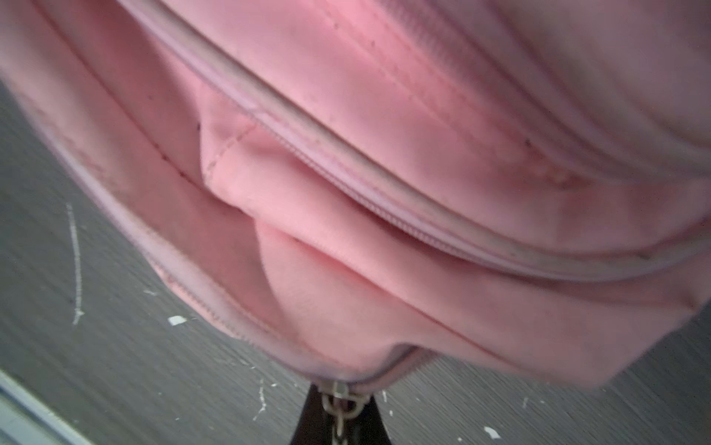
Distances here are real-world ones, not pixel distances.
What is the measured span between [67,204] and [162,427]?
0.528 feet

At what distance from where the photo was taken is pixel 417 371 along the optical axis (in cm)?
16.9

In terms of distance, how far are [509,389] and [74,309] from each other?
0.304m

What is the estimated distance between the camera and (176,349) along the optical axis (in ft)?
0.570

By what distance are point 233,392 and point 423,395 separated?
0.437 ft

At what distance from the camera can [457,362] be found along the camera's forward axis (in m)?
0.167

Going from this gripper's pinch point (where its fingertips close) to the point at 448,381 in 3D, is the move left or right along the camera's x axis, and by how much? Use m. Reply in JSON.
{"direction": "right", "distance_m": 0.074}

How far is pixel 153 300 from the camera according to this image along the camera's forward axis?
0.169 m

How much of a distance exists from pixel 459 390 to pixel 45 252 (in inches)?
11.54

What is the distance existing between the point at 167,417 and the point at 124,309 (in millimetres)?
82

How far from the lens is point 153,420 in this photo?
0.601 feet

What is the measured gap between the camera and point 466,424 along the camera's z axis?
0.569 ft

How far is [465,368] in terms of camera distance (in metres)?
0.167

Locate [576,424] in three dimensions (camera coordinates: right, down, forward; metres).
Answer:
(0.162, 0.129, 0.171)

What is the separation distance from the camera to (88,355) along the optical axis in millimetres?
177

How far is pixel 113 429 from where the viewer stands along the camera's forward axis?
0.609 ft

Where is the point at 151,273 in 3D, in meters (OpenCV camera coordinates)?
(-0.126, 0.030, 0.166)

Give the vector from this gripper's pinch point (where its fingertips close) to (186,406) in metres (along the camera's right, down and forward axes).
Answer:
(-0.111, 0.073, 0.086)

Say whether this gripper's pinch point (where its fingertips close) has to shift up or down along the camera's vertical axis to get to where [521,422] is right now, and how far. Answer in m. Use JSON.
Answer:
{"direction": "down", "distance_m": 0.078}

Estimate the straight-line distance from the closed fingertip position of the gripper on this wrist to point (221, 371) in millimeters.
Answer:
124

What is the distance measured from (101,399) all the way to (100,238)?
0.377ft

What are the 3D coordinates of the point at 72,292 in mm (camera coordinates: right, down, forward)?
(-185, 44, 171)
